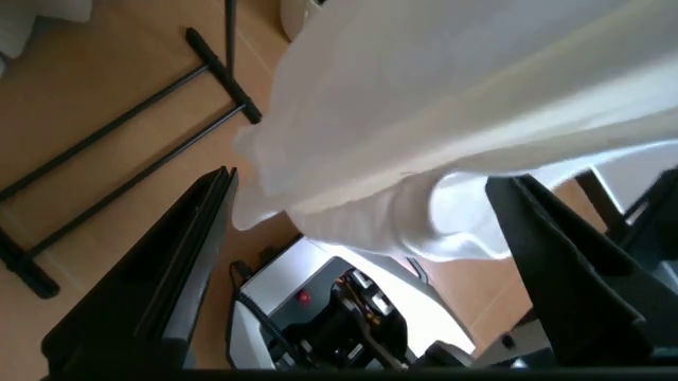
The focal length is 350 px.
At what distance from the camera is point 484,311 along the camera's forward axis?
1.332m

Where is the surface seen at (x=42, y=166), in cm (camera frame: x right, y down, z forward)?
(-79.3, -6.0, 93.1)

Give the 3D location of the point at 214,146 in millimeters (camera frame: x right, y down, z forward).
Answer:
(-376, -132, 1076)

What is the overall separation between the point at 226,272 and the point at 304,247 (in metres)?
0.331

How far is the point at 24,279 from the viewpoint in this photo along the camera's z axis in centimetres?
88.2

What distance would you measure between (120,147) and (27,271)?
39.2cm

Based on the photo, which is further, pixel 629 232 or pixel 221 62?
pixel 221 62

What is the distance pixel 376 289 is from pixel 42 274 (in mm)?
898

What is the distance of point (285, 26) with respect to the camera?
112.4 centimetres

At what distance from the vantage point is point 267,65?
114.5 cm

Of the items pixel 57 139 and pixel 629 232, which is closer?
pixel 629 232

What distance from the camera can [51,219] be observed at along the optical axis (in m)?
0.933

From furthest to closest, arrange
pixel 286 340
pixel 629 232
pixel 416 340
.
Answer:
pixel 416 340 > pixel 286 340 > pixel 629 232

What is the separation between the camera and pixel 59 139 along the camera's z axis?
953 mm

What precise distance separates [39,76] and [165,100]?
32.0 centimetres

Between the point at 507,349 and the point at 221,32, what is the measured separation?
114.6cm

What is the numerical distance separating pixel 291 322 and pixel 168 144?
0.631m

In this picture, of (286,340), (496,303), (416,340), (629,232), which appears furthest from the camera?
(496,303)

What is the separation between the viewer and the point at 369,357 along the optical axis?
893 millimetres

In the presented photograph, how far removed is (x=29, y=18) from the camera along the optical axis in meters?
0.916

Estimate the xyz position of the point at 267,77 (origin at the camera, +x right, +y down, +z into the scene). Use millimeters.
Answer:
(-224, -365, 1138)

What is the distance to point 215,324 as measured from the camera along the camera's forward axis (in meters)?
1.048
